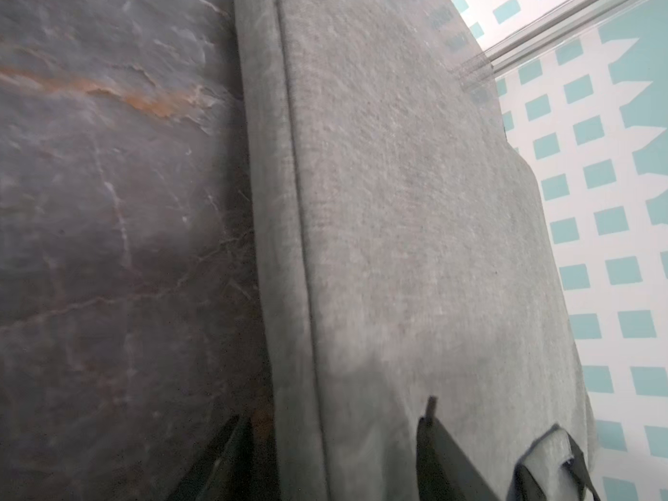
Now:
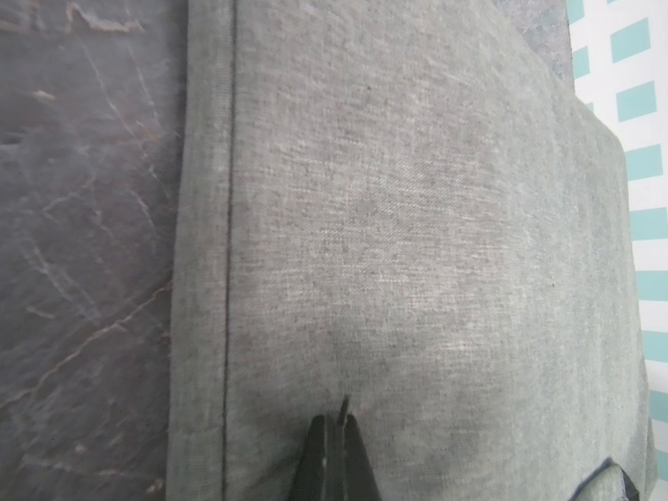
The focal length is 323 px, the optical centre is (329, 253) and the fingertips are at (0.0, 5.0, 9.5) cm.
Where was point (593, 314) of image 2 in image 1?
[532, 301]
